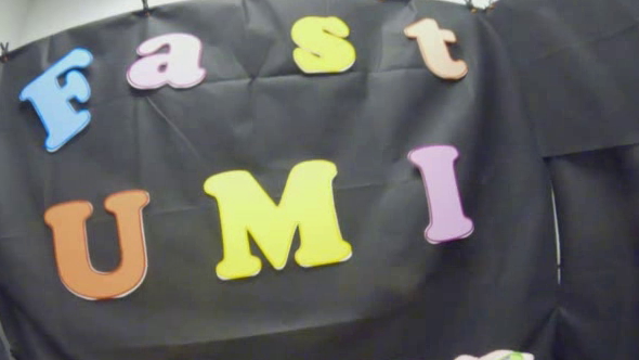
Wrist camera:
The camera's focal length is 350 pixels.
**Question:** Would you say the spot at 47,334 or the spot at 448,35 is farther from the camera?
**Answer:** The spot at 448,35.

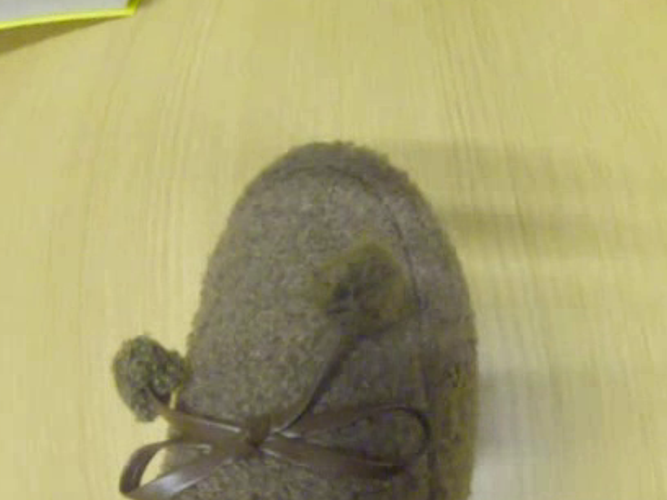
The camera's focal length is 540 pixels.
**Question:** Would you say the spot at 587,427 or the spot at 185,151 is farther from the camera?
**Answer:** The spot at 185,151.

